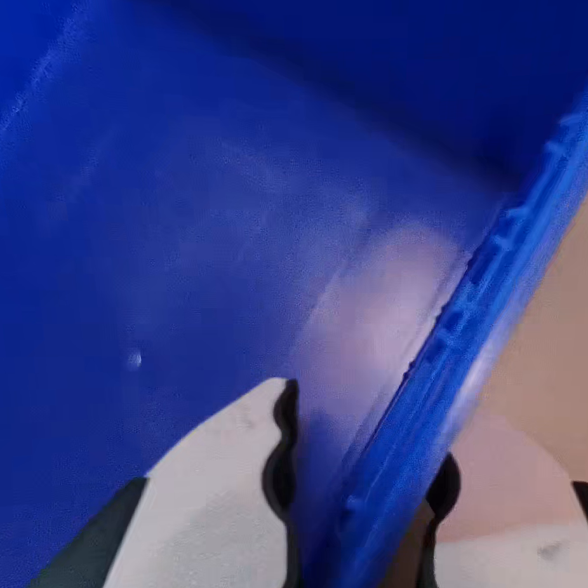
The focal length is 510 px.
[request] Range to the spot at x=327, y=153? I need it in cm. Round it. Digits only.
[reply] 21
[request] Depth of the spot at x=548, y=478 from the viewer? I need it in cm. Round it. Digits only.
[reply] 8
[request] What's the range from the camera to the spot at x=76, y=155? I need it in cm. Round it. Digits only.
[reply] 22
